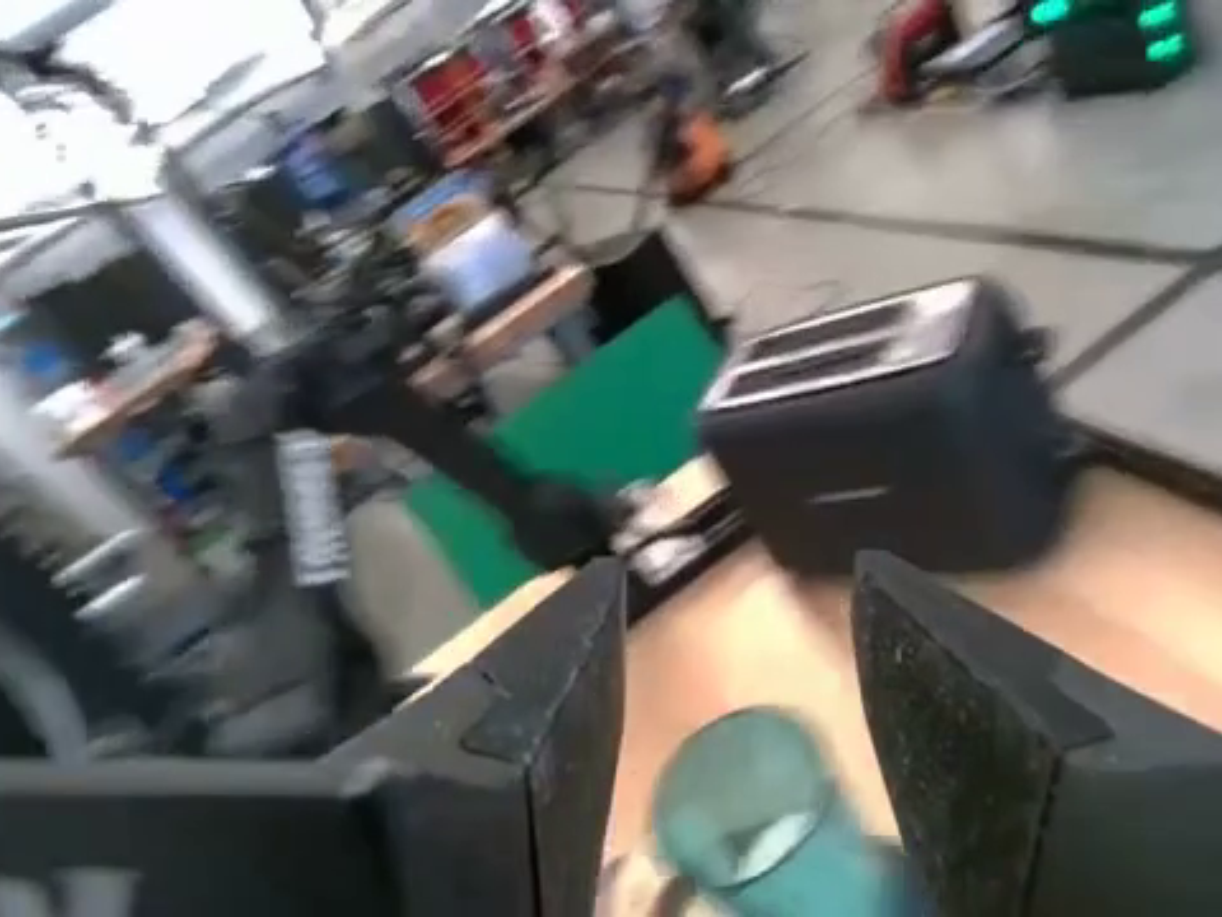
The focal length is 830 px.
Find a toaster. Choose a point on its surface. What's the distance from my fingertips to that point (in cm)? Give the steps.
Where the fingertips would meet: pixel (733, 594), depth ≈ 10.9 cm
Toaster: pixel (877, 447), depth ≈ 55.6 cm
Forward = object depth - fingertip depth = 55.6 - 10.9 = 44.7 cm
Right of the fingertips ≈ 13.9 cm
Down from the fingertips ≈ -2.3 cm
Distance = sqrt(forward^2 + right^2 + down^2) = sqrt(44.7^2 + 13.9^2 + (-2.3)^2) = 46.9 cm
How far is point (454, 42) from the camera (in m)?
4.861
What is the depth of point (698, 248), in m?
4.503
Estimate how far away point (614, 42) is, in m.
5.303
